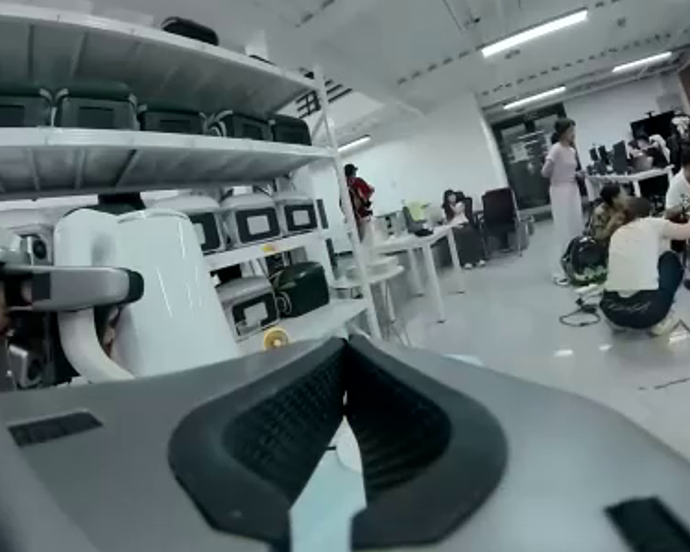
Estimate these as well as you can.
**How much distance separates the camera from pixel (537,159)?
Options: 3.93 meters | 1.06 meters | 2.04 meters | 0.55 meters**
3.93 meters

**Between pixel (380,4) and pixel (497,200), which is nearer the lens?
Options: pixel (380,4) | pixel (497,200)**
pixel (380,4)

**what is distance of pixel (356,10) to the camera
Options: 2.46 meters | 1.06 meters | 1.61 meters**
1.61 meters

